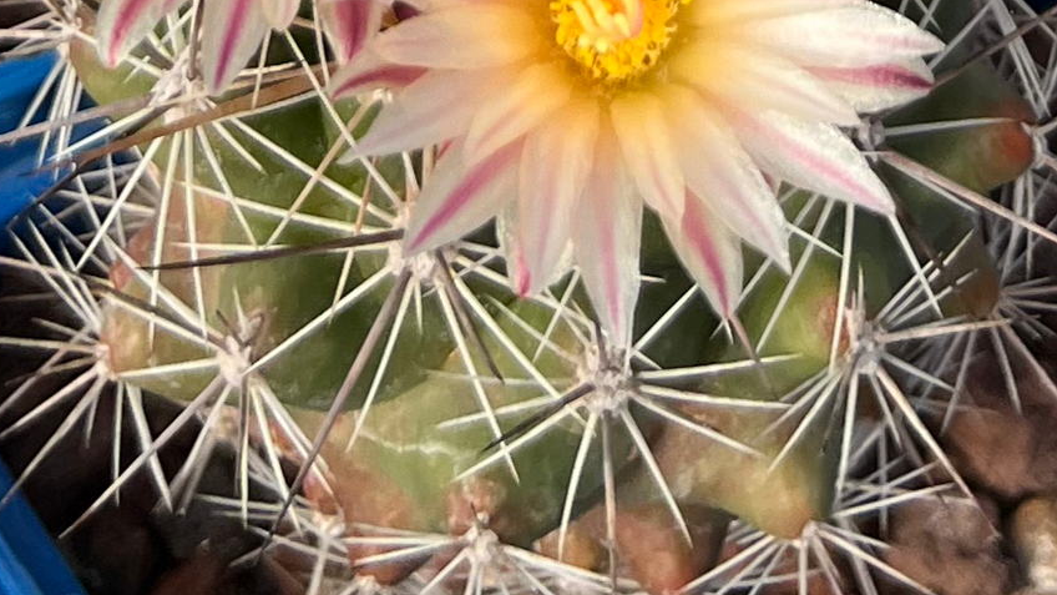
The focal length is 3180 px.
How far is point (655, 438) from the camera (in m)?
0.223
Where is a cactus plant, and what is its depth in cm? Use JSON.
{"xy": [545, 24], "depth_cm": 19.6}
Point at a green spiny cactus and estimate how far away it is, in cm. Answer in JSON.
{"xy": [516, 396], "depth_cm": 21.8}
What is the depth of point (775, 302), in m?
0.214
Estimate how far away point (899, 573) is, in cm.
25.4
